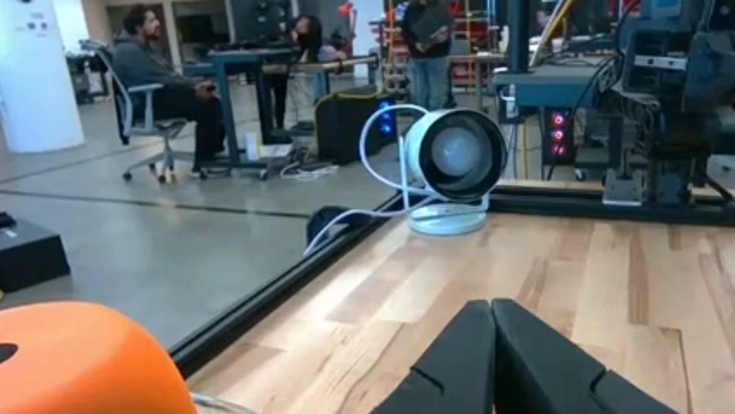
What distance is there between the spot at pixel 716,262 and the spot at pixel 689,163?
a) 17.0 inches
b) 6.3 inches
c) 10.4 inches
b
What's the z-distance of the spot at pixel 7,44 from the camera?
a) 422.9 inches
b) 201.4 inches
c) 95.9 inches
b
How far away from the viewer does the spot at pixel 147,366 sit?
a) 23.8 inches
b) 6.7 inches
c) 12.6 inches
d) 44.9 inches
b
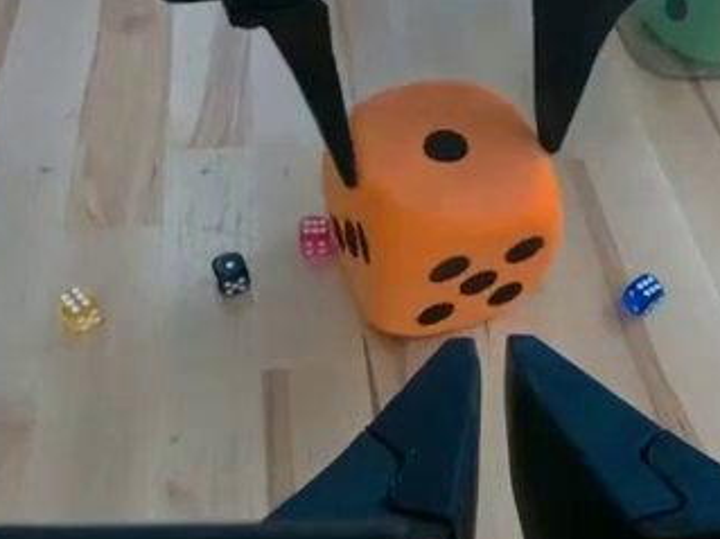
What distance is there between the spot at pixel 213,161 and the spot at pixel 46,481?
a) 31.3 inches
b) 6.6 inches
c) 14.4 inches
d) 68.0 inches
b
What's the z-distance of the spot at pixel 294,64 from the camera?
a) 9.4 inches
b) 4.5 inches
a
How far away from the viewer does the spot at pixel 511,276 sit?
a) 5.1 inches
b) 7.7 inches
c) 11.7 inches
c
